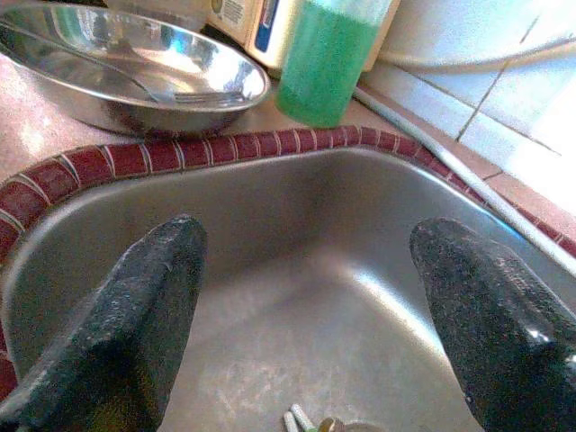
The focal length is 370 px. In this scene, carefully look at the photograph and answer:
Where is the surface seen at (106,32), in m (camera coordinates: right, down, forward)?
(-0.131, -0.129, 0.261)

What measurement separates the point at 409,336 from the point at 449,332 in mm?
300

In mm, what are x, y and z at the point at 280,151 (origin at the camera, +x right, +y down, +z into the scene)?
(-6, -45, 273)

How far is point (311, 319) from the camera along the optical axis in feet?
1.13

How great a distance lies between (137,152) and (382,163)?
218 millimetres

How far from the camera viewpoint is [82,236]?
0.605 feet

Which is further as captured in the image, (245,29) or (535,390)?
(245,29)

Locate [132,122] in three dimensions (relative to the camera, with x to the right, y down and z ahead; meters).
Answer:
(-0.082, -0.047, 0.192)

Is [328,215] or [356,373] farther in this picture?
[328,215]

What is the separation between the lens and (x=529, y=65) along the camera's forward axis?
1.093ft

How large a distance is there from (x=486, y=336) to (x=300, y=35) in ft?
0.87

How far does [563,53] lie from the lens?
31.4 centimetres

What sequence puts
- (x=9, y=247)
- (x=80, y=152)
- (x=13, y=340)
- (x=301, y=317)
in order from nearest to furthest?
(x=13, y=340)
(x=9, y=247)
(x=80, y=152)
(x=301, y=317)

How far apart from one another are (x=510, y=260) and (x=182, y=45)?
0.945 feet

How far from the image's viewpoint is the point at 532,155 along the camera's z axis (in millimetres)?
346

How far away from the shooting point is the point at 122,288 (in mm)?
64

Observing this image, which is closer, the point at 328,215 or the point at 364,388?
the point at 364,388

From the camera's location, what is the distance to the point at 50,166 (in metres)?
0.17

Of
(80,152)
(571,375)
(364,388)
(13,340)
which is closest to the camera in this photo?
(571,375)

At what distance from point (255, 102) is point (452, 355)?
0.19 m

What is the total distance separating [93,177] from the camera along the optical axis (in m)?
0.18

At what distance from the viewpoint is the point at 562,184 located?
13.13 inches

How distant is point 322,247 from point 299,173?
10.8 cm
